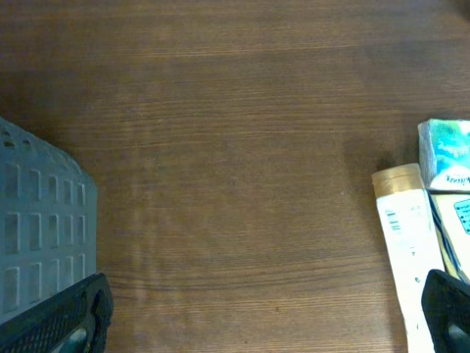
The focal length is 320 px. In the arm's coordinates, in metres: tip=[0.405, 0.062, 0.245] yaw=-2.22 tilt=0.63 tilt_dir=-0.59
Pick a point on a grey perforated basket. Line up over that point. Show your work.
Grey perforated basket: pixel (25, 190)
Spot straight below the gripper: (278, 248)
Gap right in the image ≈ -0.177 m
Gap up in the image ≈ 0.045 m
Image right, in the arm's axes = (cos(yaw), sin(yaw)) = (cos(-2.22), sin(-2.22)) = (-0.605, -0.797)
Image up, in the arm's axes = (-sin(yaw), cos(yaw)) = (0.797, -0.605)
Move = gap right × image right + gap up × image up = -0.177 × (-0.605, -0.797) + 0.045 × (0.797, -0.605) = (0.143, 0.114) m
New position = tip + move = (0.405, 0.062) + (0.143, 0.114) = (0.548, 0.176) m
Distance to move = √(0.143² + 0.114²) = 0.183 m
Lined up already (within 0.02 m)? 0.183 ≥ 0.02, so no
